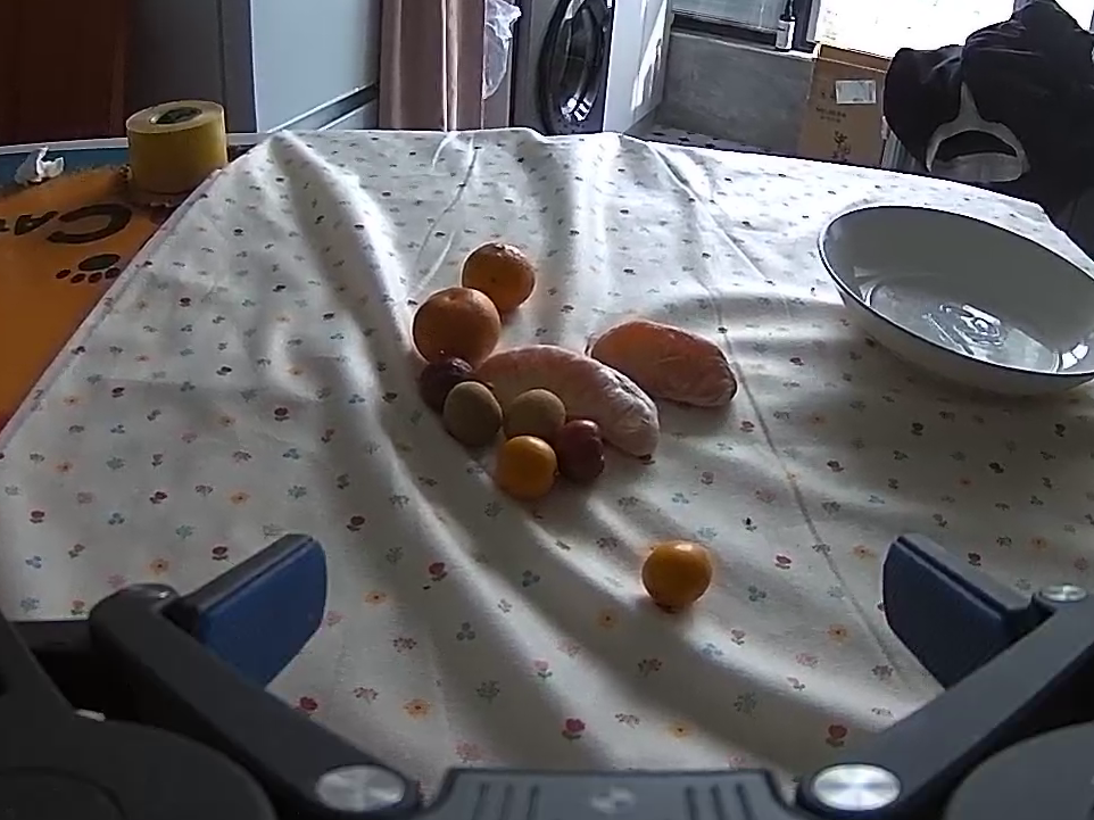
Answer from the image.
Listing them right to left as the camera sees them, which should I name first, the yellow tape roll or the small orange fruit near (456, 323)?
the small orange fruit
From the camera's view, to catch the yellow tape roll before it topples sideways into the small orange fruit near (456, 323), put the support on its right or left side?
right
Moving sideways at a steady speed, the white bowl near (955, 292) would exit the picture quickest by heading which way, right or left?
right
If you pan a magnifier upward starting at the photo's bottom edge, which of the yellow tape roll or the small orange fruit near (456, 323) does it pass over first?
the small orange fruit
